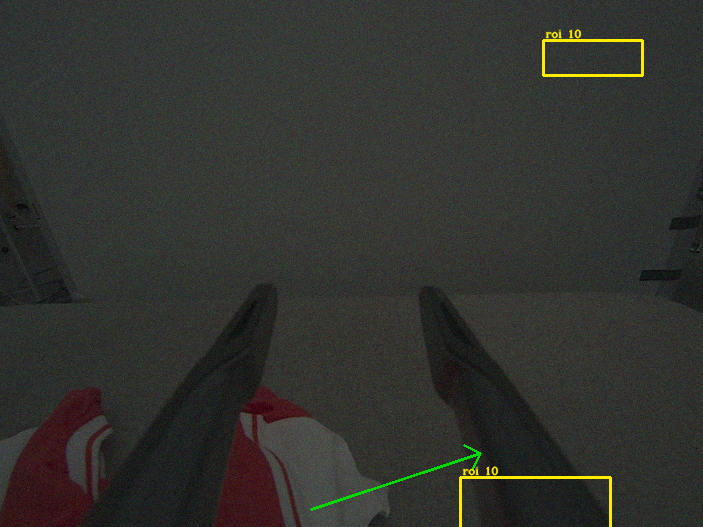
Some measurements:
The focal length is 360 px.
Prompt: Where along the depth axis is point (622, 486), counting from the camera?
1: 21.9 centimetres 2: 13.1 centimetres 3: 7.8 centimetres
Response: 1: 21.9 centimetres

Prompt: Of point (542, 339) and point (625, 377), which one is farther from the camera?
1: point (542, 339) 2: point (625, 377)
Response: 1: point (542, 339)

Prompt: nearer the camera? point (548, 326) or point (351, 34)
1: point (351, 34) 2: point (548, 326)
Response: 2: point (548, 326)

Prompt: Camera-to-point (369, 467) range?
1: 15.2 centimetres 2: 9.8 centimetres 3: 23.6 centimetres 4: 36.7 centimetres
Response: 3: 23.6 centimetres

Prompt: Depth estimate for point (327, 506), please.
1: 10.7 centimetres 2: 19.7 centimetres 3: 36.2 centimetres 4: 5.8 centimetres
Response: 2: 19.7 centimetres

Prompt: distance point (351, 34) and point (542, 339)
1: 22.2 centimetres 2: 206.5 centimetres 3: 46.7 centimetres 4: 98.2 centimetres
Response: 3: 46.7 centimetres

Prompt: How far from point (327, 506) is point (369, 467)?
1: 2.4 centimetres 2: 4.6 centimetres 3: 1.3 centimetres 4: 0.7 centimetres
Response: 2: 4.6 centimetres

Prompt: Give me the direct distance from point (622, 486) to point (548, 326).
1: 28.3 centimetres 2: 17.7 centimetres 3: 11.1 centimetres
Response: 2: 17.7 centimetres

